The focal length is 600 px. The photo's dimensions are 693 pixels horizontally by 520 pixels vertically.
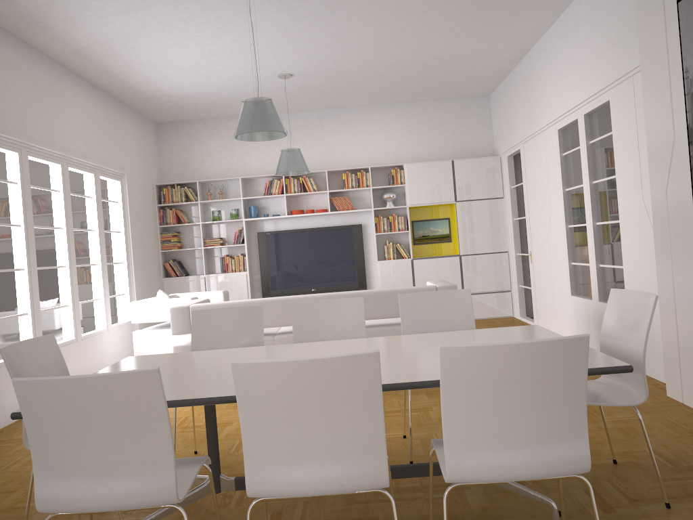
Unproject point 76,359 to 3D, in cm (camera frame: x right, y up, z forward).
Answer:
(-285, -118, 632)

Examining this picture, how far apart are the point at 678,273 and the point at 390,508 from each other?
8.54 feet

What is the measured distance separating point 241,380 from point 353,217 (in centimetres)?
769

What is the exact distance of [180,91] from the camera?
7.96 metres

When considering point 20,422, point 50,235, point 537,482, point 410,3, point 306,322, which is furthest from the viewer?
point 50,235

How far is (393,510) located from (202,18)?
493 cm

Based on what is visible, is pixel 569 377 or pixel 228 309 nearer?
pixel 569 377

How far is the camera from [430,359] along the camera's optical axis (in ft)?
8.88

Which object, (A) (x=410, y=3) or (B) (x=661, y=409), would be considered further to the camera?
(A) (x=410, y=3)

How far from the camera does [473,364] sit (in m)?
1.88

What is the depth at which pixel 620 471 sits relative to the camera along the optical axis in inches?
121

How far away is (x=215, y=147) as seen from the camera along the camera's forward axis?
9.66 metres

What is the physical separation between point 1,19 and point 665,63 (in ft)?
17.6

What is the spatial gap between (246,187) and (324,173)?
1262 millimetres

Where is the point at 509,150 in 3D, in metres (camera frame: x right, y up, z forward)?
(2.34, 1.39, 8.64)

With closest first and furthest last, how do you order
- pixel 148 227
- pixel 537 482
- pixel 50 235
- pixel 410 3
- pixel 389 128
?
pixel 537 482 < pixel 410 3 < pixel 50 235 < pixel 148 227 < pixel 389 128

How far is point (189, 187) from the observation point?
9.47 metres

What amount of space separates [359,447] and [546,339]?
0.69 meters

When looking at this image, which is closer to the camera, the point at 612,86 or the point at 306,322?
the point at 306,322

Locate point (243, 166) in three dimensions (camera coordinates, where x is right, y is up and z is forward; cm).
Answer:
(-166, 130, 965)

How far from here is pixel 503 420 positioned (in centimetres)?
193

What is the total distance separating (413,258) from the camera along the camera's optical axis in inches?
364

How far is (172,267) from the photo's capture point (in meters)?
9.43
